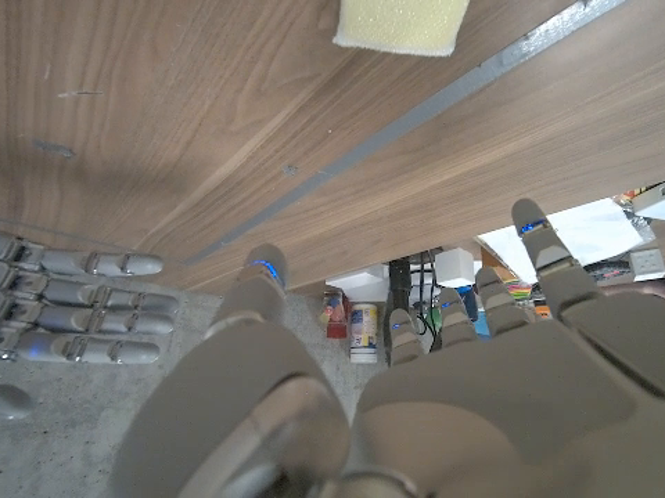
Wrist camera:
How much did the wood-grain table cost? The photo can't tell us what it cost.
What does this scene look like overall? Grey robotic hands with small blue lights on their fingers are seen close up beside a wood-grain surface. A pale yellow sponge-like item lies on the surface, and a grey strip runs across it. Beyond the edge there is a grey floor with a cluttered mix of containers, cables, papers and white boxes.
Verify: point (223, 97) has smaller depth from the camera than the sponge @ (402, 24). True or false? false
Judging from the image, how far is the sponge @ (402, 24) from point (660, 43)? In inches, please. Best guess: 7 in.
